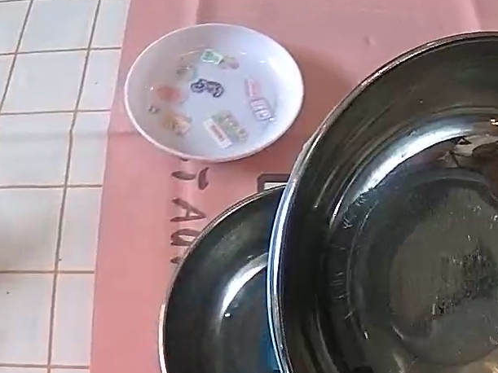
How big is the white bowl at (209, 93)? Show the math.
True size ≈ 9.9 cm
Edges: (124, 92), (302, 92)
Size in the image = 302 - 124 = 178 px
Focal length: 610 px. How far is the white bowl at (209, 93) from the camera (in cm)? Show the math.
Distance from the camera = focal length × true size / size in the image = 610 × 9.9 / 178 = 33.9 cm
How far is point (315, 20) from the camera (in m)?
0.375
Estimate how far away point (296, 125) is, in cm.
34.1
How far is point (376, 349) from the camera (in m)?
0.173
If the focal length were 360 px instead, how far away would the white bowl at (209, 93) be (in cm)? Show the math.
Distance from the camera = focal length × true size / size in the image = 360 × 9.9 / 178 = 20.0 cm
